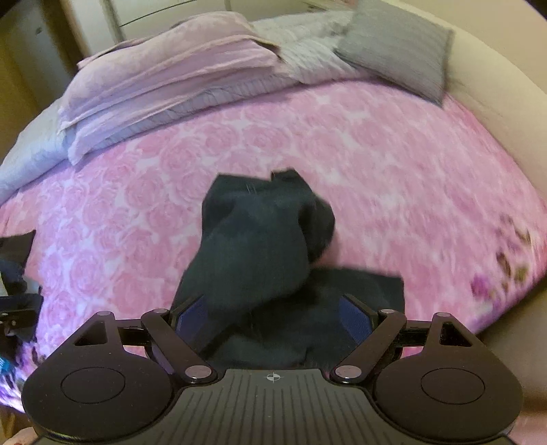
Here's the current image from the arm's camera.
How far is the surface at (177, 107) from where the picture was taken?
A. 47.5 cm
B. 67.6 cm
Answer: B
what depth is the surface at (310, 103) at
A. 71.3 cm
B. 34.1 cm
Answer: A
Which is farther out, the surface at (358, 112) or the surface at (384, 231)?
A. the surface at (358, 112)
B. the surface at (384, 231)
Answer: A
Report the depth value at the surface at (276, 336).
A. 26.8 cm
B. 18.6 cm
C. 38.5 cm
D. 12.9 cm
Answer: C
